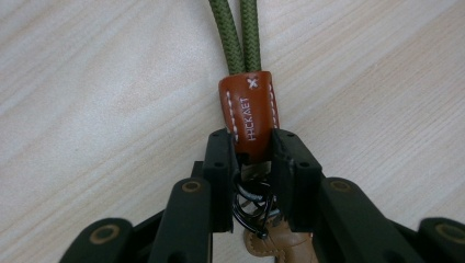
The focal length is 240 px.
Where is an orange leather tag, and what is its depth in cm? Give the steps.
Pixel: (246, 89)
Endpoints: (243, 73), (258, 162)
Size in pixels = sqrt((258 - 243)**2 + (162 - 73)**2) = 90 px
Physical size ~ 3.3 cm
Depth = focal length * physical size / size in pixels = 240 * 3.3 / 90 = 8.8 cm
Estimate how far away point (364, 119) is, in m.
0.119
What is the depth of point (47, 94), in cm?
10.1
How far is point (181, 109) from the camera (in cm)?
10.8
